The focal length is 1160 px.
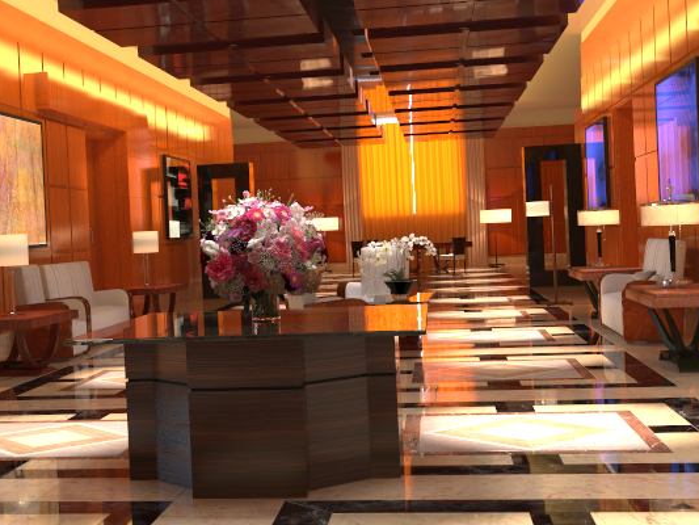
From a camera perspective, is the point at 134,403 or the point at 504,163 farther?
the point at 504,163

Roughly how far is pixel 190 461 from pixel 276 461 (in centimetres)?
47

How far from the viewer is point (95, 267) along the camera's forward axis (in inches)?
650

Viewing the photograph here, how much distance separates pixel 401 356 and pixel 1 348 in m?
4.29

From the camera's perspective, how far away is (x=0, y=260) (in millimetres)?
10083

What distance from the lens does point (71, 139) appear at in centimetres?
1443

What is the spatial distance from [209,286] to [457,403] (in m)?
14.1

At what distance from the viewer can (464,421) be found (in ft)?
23.2

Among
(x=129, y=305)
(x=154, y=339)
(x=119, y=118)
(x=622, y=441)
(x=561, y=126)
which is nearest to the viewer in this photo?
(x=154, y=339)

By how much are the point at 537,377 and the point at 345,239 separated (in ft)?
78.7

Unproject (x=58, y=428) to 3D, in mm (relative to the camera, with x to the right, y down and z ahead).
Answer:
(-1846, 1056, 7254)

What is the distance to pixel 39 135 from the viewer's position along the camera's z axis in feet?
42.9

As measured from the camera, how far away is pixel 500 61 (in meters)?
15.8

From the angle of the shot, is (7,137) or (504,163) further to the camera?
(504,163)

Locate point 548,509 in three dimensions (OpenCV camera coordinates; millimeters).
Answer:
(807, 1009, 4871)

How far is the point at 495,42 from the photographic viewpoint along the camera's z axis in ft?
45.4

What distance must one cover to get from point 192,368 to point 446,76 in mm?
12153

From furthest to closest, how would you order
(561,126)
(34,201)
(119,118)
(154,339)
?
(561,126) > (119,118) > (34,201) > (154,339)

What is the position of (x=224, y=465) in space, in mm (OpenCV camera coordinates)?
(-559, 909, 5197)

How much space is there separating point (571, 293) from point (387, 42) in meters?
7.02

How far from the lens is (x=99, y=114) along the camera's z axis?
49.8 ft

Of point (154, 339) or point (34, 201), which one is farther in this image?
point (34, 201)

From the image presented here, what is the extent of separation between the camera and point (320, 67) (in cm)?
1504
